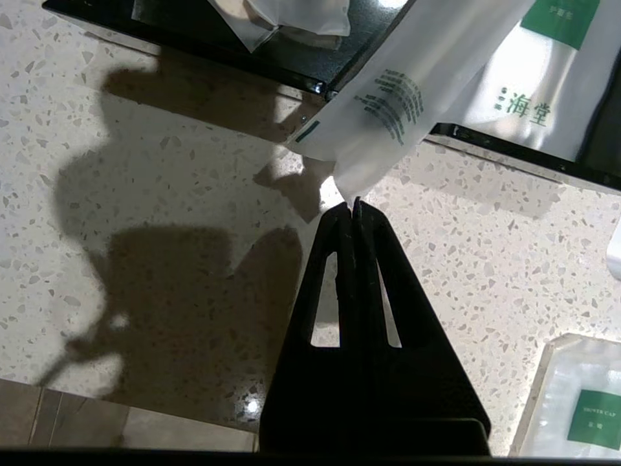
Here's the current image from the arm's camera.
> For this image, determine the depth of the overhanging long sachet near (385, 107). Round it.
Approximately 5 inches
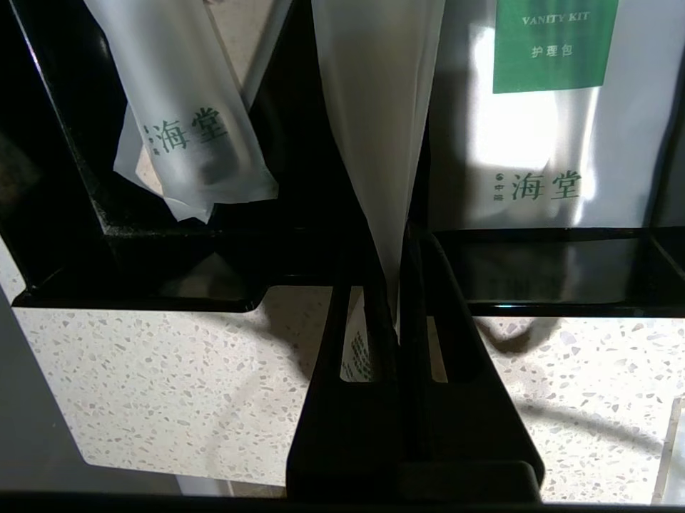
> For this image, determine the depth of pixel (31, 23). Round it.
Approximately 6 inches
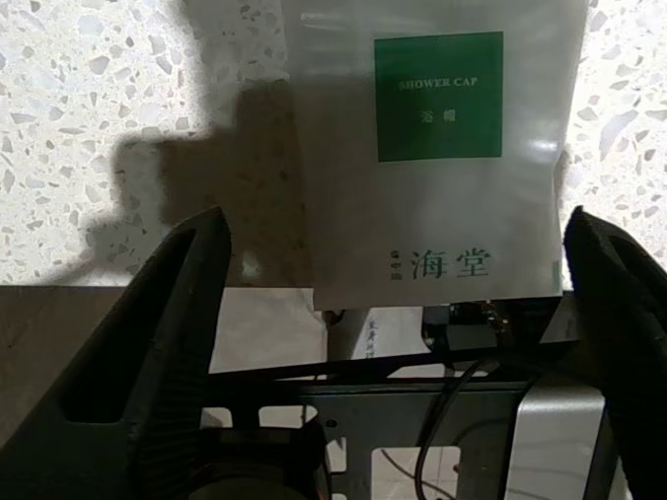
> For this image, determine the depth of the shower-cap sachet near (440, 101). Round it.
Approximately 6 inches
